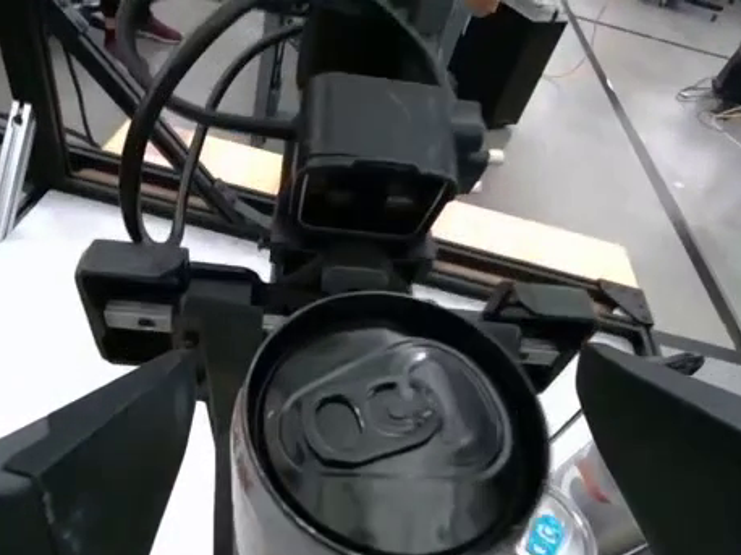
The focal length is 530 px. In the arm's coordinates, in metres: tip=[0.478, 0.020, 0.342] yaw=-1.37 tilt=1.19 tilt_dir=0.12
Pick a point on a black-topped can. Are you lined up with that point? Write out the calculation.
Black-topped can: at (390, 447)
Where the gripper would land, going straight down: (385, 382)
Offset right in the image ≈ 0.000 m
Offset up in the image ≈ -0.017 m
Image right, in the arm's axes = (cos(yaw), sin(yaw)) = (cos(-1.37), sin(-1.37)) = (0.199, -0.980)
Image up, in the arm's axes = (-sin(yaw), cos(yaw)) = (0.980, 0.199)
Move = offset right × image right + offset up × image up = 0.000 × (0.199, -0.980) + (-0.017) × (0.980, 0.199) = (-0.017, -0.003) m
Goal = tip + move = (0.478, 0.020) + (-0.017, -0.003) = (0.461, 0.017) m
Length of the move = √((-0.017)² + (-0.003)²) = 0.017 m
Lined up (within 0.02 m)? 0.017 < 0.02, so yes
